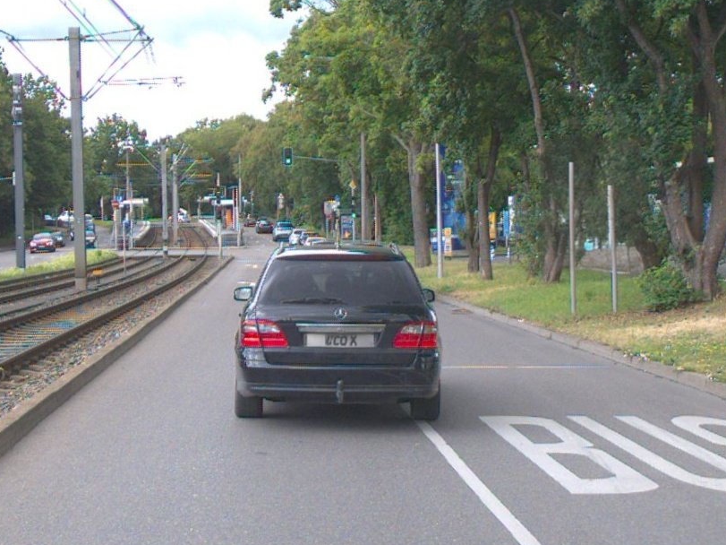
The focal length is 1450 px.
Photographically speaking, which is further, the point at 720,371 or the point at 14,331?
the point at 14,331

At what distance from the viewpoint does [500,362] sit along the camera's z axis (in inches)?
744

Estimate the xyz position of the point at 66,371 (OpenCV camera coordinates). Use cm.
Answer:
(-328, 104, 1588)

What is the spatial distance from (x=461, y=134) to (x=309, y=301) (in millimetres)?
25538

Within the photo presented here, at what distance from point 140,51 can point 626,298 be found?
70.0 feet

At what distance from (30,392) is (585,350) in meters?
9.55

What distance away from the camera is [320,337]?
11615mm

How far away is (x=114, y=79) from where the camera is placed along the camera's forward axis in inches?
1709

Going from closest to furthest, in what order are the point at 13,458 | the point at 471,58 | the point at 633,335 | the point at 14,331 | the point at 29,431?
the point at 13,458 < the point at 29,431 < the point at 633,335 < the point at 14,331 < the point at 471,58

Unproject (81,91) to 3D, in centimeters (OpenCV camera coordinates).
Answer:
(-839, -513, 4268)

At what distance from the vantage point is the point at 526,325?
2588 centimetres

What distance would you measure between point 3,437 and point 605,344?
38.3 feet

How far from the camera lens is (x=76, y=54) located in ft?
140

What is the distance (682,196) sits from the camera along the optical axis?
2314 centimetres

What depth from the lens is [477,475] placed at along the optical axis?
9.74 metres

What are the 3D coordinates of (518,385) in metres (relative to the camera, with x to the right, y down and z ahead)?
(1.67, 1.16, 15.70)

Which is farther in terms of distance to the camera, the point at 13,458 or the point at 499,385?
the point at 499,385

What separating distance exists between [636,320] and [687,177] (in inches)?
155

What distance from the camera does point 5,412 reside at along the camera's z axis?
12035mm

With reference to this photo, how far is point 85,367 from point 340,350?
17.6 feet

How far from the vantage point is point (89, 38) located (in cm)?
4227

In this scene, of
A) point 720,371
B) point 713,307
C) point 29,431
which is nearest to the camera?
point 29,431

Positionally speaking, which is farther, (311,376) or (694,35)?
(694,35)
